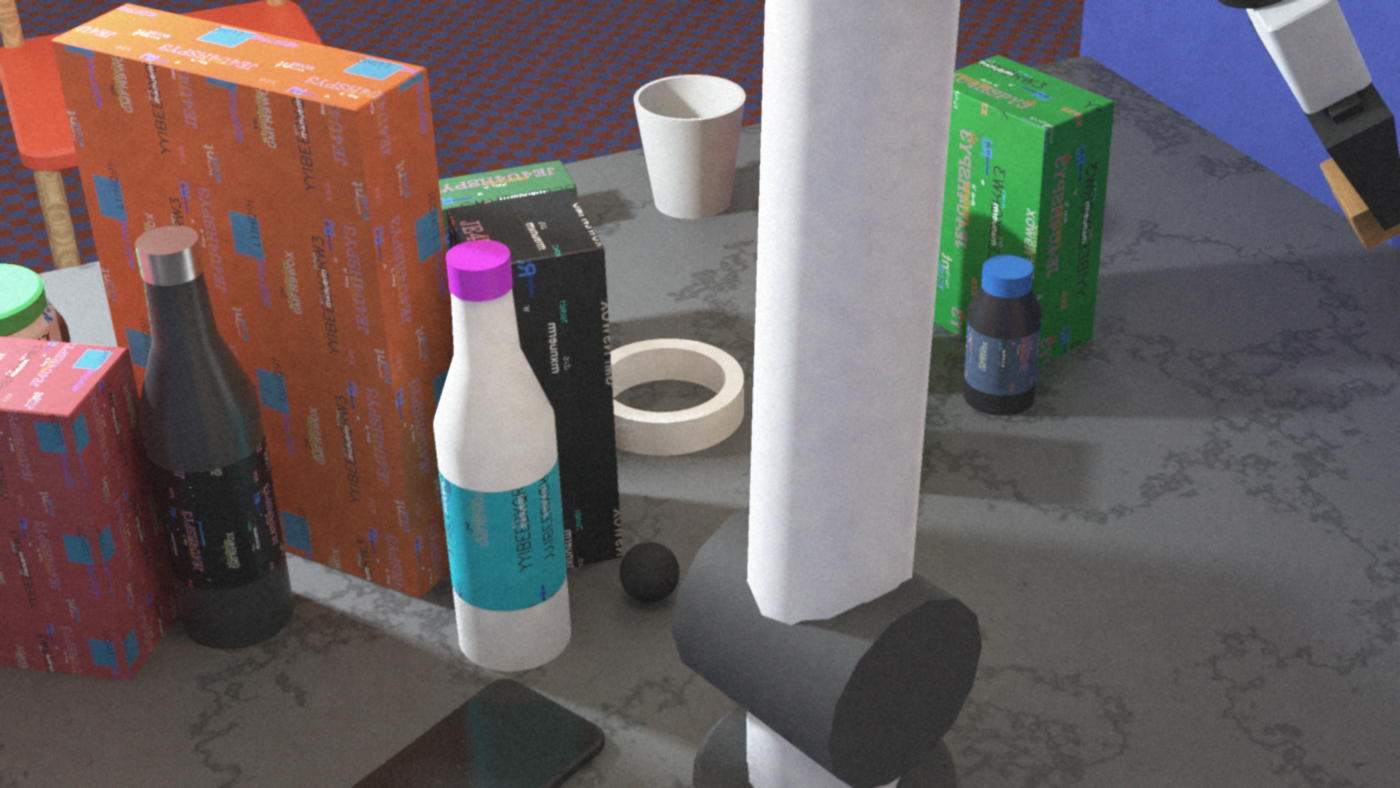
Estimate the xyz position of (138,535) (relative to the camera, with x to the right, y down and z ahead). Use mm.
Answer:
(-292, 74, 1018)

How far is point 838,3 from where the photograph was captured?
68.5 centimetres

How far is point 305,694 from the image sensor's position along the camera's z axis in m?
1.014

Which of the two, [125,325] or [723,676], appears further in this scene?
[125,325]

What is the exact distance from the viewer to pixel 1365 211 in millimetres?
1015

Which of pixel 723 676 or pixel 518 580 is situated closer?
pixel 723 676

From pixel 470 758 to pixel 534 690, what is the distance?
58 mm

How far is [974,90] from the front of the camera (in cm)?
122.0

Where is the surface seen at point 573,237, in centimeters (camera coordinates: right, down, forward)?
(-6.5, -8.1, 100.9)

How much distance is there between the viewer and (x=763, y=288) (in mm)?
767

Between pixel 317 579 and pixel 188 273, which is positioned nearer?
pixel 188 273

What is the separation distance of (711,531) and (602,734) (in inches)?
7.31

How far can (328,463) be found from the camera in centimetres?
106.0

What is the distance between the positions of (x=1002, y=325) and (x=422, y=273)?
1.225 ft

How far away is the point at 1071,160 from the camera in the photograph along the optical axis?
1.198m

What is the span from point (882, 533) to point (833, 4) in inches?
8.98

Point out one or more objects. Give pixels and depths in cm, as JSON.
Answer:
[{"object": "box", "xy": [287, 257], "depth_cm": 99.6}, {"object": "bottle", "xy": [499, 476], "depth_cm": 95.9}]

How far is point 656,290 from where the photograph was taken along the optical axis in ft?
4.477
